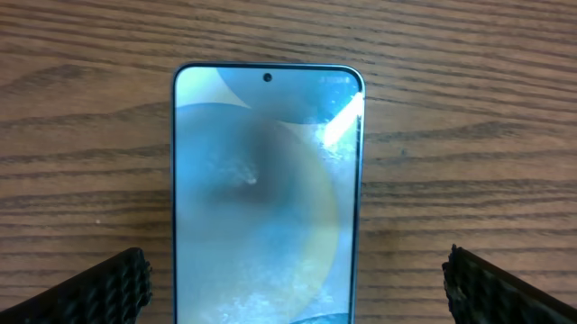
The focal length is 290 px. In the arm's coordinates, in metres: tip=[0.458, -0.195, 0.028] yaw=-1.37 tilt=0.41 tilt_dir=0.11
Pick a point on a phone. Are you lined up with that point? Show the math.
Phone: at (266, 198)
Spot straight below the gripper: (284, 243)
Error right in the image ≈ -0.007 m
Error up in the image ≈ 0.019 m
Image right, in the arm's axes = (cos(yaw), sin(yaw)) = (cos(-1.37), sin(-1.37)) = (0.199, -0.980)
Image up, in the arm's axes = (-sin(yaw), cos(yaw)) = (0.980, 0.199)
Move = error right × image right + error up × image up = -0.007 × (0.199, -0.980) + 0.019 × (0.980, 0.199) = (0.017, 0.011) m
Target = tip + move = (0.458, -0.195) + (0.017, 0.011) = (0.475, -0.184) m
Length of the move = √(0.017² + 0.011²) = 0.02025 m
Lined up (within 0.02 m)? 0.02025 ≥ 0.02, so no
